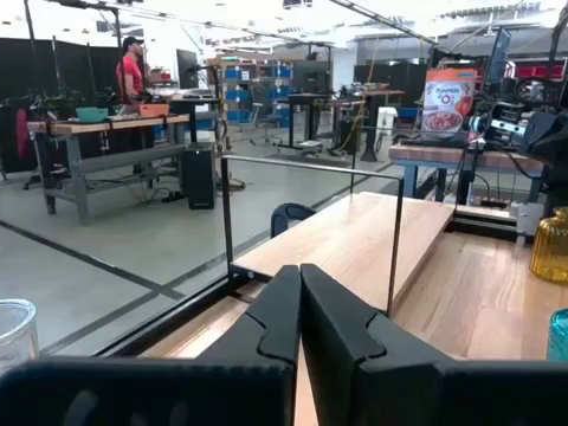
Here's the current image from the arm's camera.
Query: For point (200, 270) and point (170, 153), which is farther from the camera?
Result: point (170, 153)
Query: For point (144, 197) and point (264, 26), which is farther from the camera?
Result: point (264, 26)
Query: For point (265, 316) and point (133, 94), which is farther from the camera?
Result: point (133, 94)
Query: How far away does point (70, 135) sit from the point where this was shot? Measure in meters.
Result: 3.10
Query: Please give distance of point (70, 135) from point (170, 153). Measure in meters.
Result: 0.96
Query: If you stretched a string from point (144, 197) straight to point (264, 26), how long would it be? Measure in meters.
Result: 2.64
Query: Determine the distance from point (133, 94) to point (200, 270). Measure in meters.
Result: 2.40
